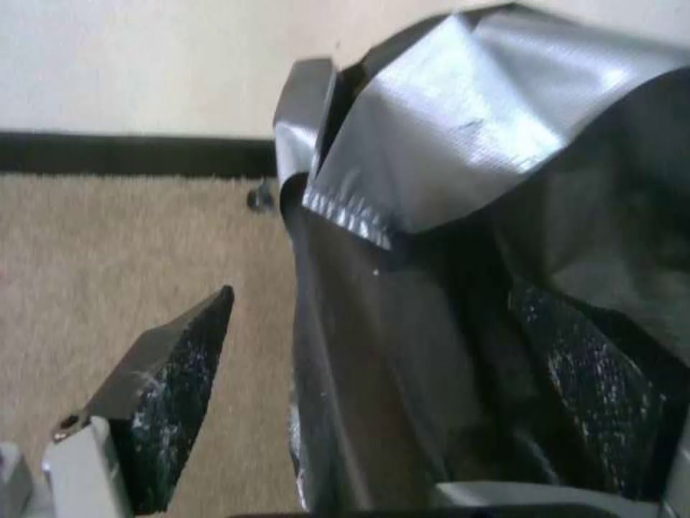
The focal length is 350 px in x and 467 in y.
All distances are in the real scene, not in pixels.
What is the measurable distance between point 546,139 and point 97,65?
1.505ft

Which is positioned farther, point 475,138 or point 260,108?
point 260,108

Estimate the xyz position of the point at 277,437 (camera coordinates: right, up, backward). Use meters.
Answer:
(-0.074, -0.146, -0.390)

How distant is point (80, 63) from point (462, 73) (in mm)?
441

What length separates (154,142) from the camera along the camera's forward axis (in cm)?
46.1

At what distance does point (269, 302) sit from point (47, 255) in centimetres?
27.1

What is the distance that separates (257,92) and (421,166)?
1.212 feet

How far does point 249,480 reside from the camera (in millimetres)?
368

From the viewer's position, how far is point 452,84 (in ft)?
0.362

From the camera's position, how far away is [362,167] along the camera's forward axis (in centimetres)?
13.5

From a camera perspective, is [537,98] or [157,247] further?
[157,247]

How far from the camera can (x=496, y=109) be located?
4.27 inches

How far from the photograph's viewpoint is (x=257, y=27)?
1.263ft

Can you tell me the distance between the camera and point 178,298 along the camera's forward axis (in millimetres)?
433

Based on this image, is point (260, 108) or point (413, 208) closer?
point (413, 208)

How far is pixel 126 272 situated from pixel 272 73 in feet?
0.848

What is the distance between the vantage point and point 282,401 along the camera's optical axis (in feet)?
1.334

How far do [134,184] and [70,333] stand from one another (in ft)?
0.550

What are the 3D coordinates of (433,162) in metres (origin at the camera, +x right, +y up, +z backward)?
(0.031, 0.026, -0.121)

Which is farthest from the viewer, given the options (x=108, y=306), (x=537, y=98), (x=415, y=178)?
(x=108, y=306)

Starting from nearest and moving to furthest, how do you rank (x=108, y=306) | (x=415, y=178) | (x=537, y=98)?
(x=537, y=98) < (x=415, y=178) < (x=108, y=306)

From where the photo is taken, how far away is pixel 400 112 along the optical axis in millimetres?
118

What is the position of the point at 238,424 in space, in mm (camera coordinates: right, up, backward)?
(-116, -134, -388)
